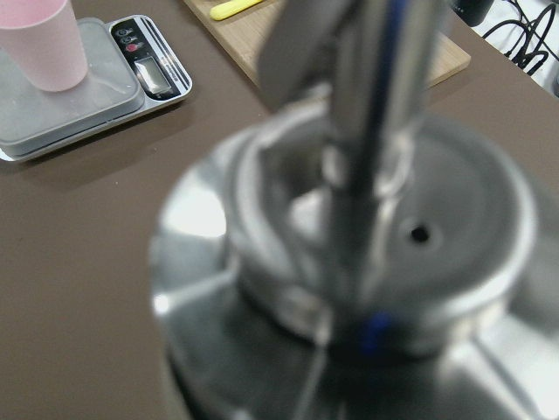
Let me know how far beyond the spot at pixel (366, 36) the spot at pixel (484, 217) sits along the viewing direction.
(1) 3.7cm
(2) 10.5cm
(3) 6.3cm
(4) 2.2cm
-> (1) 3.7cm
Please tell me the depth of the spot at pixel (410, 318) as seen from the camera.
(1) 38.0cm
(2) 20.5cm
(3) 70.7cm
(4) 11.0cm
-> (4) 11.0cm
which one closer to camera, the spot at pixel (264, 350) or the spot at pixel (19, 220)?
(1) the spot at pixel (264, 350)
(2) the spot at pixel (19, 220)
-> (1) the spot at pixel (264, 350)
Which is the more faraway one, the spot at pixel (219, 386) or the spot at pixel (207, 190)?
(1) the spot at pixel (207, 190)
(2) the spot at pixel (219, 386)
-> (1) the spot at pixel (207, 190)
Length of the straight line joining the spot at pixel (410, 318) and the spot at pixel (19, 220)?
(1) 13.6cm
(2) 23.0cm
(3) 38.7cm
-> (3) 38.7cm
